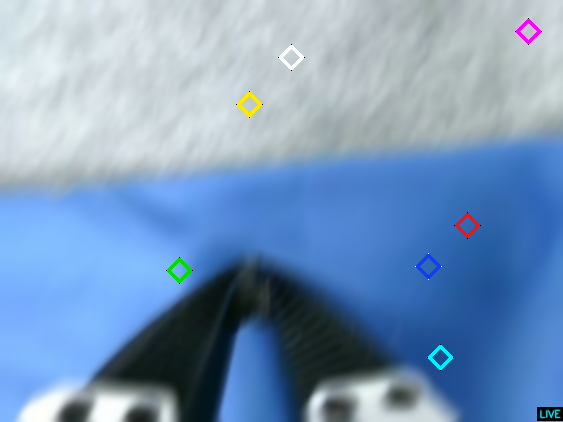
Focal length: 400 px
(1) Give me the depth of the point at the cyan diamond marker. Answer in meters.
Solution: 0.128 m
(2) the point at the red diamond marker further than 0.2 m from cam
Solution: No
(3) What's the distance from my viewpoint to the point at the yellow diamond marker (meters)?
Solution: 0.124 m
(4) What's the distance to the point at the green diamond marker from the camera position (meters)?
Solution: 0.120 m
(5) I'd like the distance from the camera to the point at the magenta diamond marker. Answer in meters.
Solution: 0.127 m
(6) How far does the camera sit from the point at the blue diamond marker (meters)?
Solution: 0.125 m
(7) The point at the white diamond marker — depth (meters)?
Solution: 0.124 m
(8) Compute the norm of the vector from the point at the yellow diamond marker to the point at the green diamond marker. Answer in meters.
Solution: 0.055 m
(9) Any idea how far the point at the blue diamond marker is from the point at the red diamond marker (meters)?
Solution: 0.018 m
